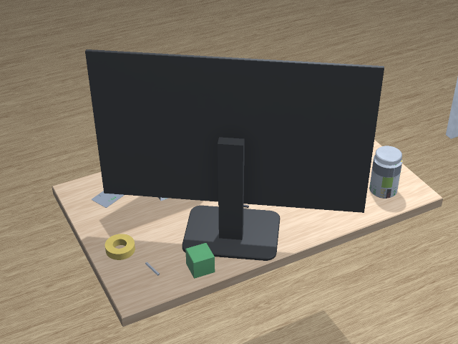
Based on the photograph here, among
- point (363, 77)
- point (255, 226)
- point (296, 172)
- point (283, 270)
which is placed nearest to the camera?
point (363, 77)

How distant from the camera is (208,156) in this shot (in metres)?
1.65

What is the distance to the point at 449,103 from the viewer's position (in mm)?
3869

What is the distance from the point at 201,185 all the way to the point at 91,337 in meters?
1.18

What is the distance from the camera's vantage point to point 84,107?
384.6 cm

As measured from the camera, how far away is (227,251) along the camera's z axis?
1721 millimetres

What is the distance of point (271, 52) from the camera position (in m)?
4.31

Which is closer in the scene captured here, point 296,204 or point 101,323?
point 296,204

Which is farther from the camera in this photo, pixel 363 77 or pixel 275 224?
pixel 275 224

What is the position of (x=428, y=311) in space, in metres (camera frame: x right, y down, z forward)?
(0.729, 0.509, 2.745)

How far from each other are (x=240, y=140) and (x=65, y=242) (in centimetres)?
163.3

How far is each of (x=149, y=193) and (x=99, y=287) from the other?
1.22 m

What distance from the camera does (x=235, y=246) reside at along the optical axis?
5.695 feet

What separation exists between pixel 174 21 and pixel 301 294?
235.9cm

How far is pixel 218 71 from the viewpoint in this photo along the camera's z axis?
1.52m

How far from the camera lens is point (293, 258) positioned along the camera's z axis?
5.706ft

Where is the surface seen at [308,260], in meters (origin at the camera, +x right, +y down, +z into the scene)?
(0.314, 0.348, 2.957)
